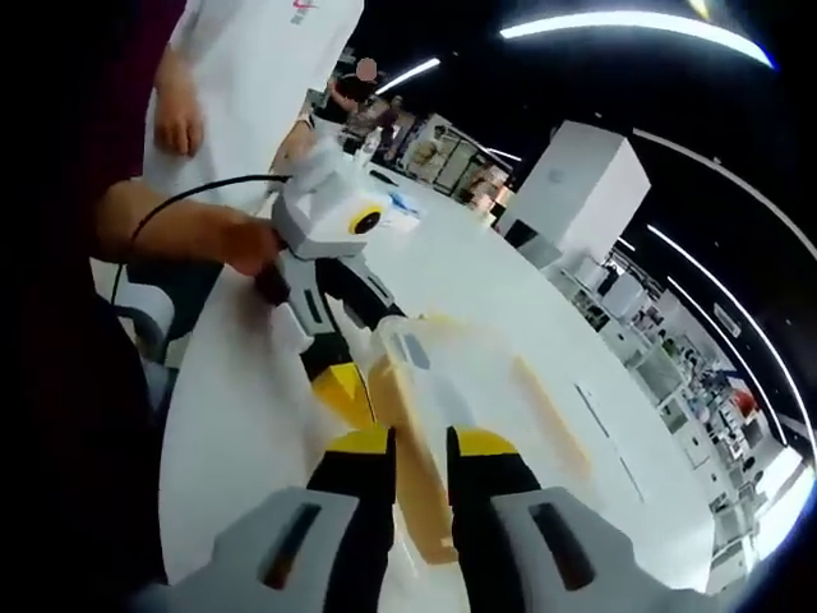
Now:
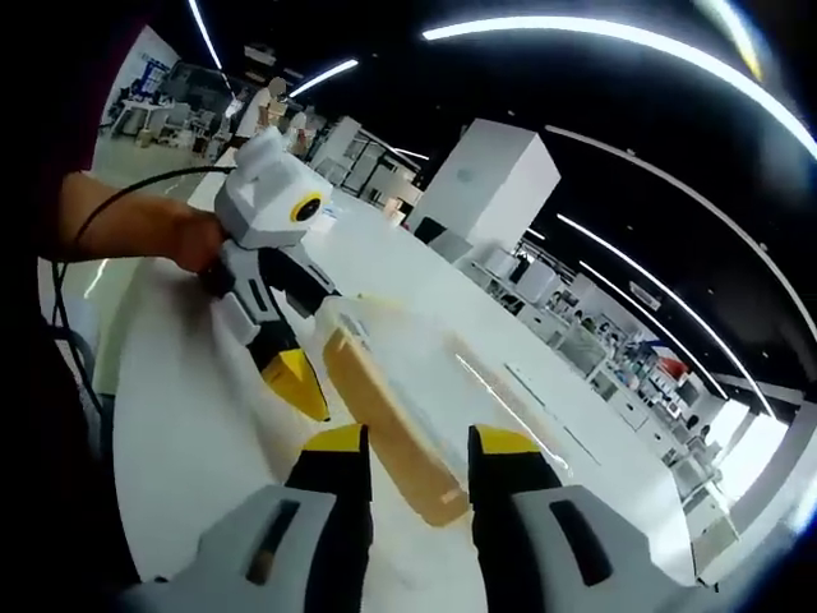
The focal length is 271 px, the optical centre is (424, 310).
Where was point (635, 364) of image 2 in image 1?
[708, 394]
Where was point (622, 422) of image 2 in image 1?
[683, 457]
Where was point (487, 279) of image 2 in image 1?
[575, 288]
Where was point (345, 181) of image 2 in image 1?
[437, 179]
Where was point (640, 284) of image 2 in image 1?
[723, 306]
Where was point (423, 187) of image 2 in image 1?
[515, 188]
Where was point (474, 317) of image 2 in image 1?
[554, 333]
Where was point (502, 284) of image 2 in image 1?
[589, 295]
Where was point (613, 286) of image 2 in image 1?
[698, 307]
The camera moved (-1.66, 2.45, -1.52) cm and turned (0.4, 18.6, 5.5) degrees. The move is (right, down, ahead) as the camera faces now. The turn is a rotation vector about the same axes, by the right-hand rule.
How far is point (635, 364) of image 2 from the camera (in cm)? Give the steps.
In image 1: (708, 394)
Lens distortion: too large to triangulate
Depth by eye ≈ 447.0 cm
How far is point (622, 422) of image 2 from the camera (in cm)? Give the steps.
In image 1: (683, 457)
Lens distortion: too large to triangulate
Depth by eye ≈ 73.7 cm
